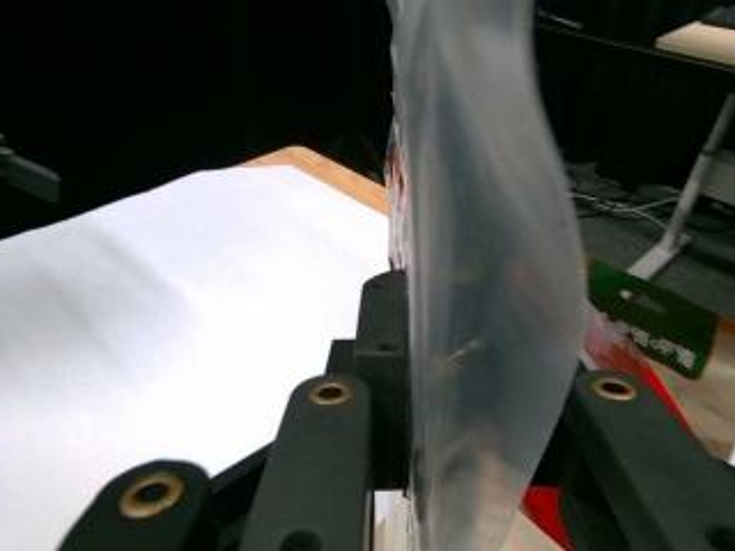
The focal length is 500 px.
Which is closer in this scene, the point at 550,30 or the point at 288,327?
the point at 288,327

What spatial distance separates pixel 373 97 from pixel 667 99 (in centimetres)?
111.6

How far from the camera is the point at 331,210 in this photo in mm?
643

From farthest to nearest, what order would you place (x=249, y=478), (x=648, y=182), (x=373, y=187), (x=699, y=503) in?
1. (x=648, y=182)
2. (x=373, y=187)
3. (x=249, y=478)
4. (x=699, y=503)

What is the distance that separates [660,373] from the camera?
267 millimetres

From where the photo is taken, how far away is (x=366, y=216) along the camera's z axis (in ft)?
2.066

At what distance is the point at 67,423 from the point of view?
40.1cm

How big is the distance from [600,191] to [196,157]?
155.8 centimetres

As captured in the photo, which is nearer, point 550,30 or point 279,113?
point 550,30

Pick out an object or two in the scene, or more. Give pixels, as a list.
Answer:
- translucent bag [483,265]

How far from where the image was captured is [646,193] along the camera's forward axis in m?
1.966

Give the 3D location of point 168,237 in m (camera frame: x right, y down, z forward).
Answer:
(-0.228, -0.044, 0.593)

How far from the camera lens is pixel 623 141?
1.969 m

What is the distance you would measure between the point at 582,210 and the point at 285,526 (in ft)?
6.744

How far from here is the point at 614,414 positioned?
0.220ft

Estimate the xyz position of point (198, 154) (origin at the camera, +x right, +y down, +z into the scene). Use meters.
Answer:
(-0.454, -0.327, 1.384)

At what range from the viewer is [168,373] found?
0.439m

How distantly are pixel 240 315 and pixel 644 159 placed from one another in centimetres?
199.0
